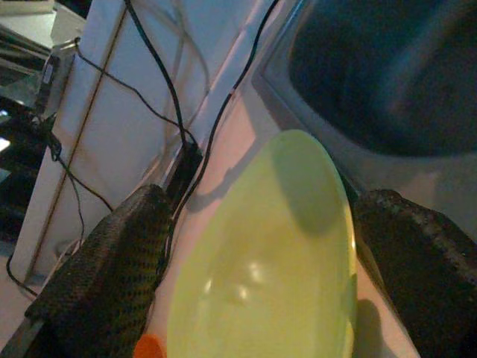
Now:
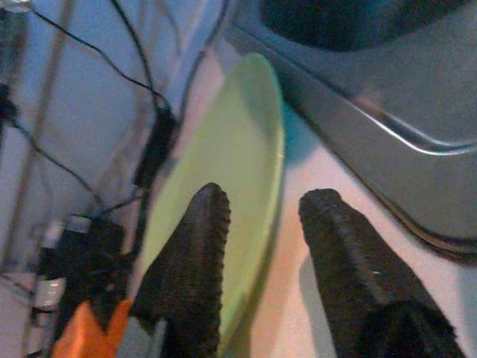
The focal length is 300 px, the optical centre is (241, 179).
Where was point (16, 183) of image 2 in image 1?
[48, 204]
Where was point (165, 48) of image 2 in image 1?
[195, 88]
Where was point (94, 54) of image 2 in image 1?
[130, 92]
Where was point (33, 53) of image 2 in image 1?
[77, 90]
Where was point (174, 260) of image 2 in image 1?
on the gripper
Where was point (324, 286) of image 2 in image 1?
on the gripper
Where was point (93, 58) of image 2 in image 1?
[129, 96]
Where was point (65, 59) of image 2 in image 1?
[103, 96]
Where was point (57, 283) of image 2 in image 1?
hidden
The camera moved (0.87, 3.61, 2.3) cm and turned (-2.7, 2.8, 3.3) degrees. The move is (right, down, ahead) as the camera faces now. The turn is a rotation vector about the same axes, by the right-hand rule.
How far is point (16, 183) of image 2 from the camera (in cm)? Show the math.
Match in image 1: (48, 204)
Lens distortion: small
With the camera's turn undone = (48, 204) rotated by (2.7, -2.8, -3.3) degrees = (29, 202)
Shift in y = 202 - 183 = 19 px
Pixels from centre = 202 - 179 = 23 px
Depth = (focal length * move down - pixels from centre * move ahead) / shift = (300 * 3.61 - 23 * 2.3) / 19 = (1083 - 52.9) / 19 = 1030.1 / 19 = 54.2 cm
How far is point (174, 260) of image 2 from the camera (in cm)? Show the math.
Match in image 1: it moves with the camera, so can't triangulate
Depth ~ 6.8 cm
